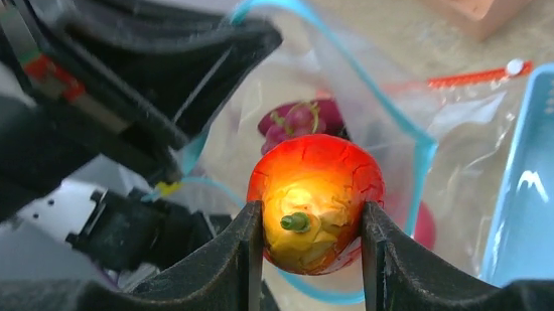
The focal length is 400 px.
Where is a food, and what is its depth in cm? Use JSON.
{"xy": [313, 182], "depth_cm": 13.4}
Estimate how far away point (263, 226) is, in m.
0.128
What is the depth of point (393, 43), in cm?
54.3
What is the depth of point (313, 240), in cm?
12.7
